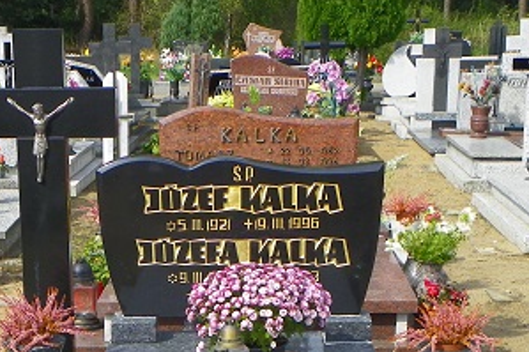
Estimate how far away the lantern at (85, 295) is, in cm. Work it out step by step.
Endpoints: (85, 260), (84, 331)
Physical size ≈ 32.3 cm
Apparent size = √((85 - 84)² + (331 - 260)²) = 71 px
Focal length ≈ 1310 px
Depth = focal length · physical size / apparent size = 1310 · 32.3 / 71 = 596.0 cm
